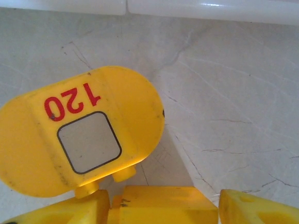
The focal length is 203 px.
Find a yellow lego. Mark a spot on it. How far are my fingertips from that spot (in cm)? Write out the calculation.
Where the fingertips would meet: at (163, 200), depth ≈ 9.3 cm
Yellow lego: at (162, 216), depth ≈ 7.4 cm
Forward = object depth - fingertip depth = 7.4 - 9.3 = -1.9 cm
Right of the fingertips ≈ -0.1 cm
Down from the fingertips ≈ -0.1 cm
Straight-line distance = sqrt(forward^2 + right^2 + down^2) = sqrt((-1.9)^2 + (-0.1)^2 + (-0.1)^2) = 1.9 cm
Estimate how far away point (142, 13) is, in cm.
8.2
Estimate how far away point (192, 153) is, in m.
0.11
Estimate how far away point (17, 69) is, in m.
0.10
